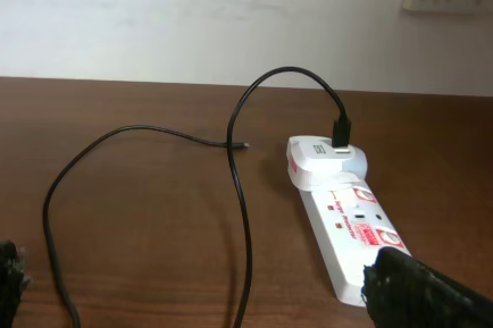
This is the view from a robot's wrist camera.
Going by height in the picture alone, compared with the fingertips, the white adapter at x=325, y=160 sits higher.
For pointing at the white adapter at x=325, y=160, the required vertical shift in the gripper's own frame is down.
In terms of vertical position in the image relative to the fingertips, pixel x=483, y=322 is further down.
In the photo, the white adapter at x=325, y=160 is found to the right of the gripper.
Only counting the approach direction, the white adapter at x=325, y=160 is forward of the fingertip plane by 230 millimetres.
